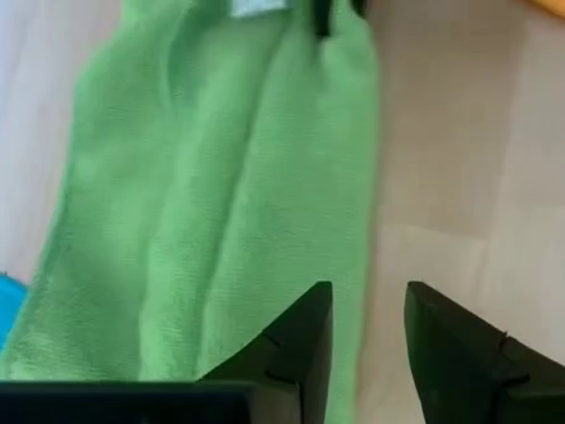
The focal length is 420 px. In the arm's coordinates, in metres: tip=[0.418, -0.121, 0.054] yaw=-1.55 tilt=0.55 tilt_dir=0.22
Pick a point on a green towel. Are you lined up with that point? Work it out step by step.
Green towel: pixel (215, 204)
Where the gripper would land: (372, 309)
Gap right in the image ≈ -0.058 m
Gap up in the image ≈ 0.040 m
Image right, in the arm's axes = (cos(yaw), sin(yaw)) = (cos(-1.55), sin(-1.55)) = (0.021, -1.000)
Image up, in the arm's axes = (-sin(yaw), cos(yaw)) = (1.000, 0.021)
Move = gap right * image right + gap up * image up = -0.058 * (0.021, -1.000) + 0.040 * (1.000, 0.021) = (0.039, 0.059) m
New position = tip + move = (0.418, -0.121) + (0.039, 0.059) = (0.457, -0.062) m
Distance to move = sqrt(0.039^2 + 0.059^2) = 0.071 m
Lined up (within 0.02 m)? 0.071 >= 0.02, so no
